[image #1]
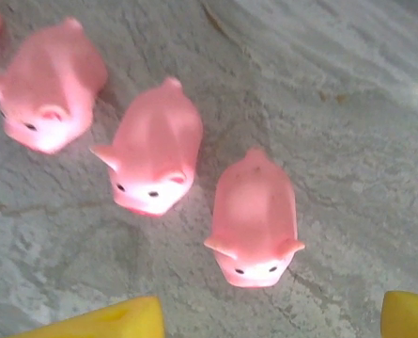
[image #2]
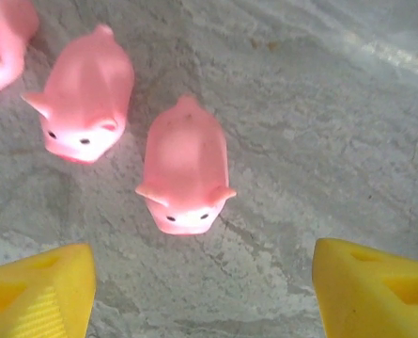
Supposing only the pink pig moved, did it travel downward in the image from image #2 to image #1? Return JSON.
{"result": "yes"}

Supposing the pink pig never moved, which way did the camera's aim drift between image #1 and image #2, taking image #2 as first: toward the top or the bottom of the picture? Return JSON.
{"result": "the top"}

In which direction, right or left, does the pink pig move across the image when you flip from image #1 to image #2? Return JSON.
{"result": "left"}

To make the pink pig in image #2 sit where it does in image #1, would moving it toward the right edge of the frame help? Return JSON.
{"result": "yes"}

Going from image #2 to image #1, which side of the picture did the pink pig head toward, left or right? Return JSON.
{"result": "right"}

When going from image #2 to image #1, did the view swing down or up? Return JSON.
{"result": "up"}

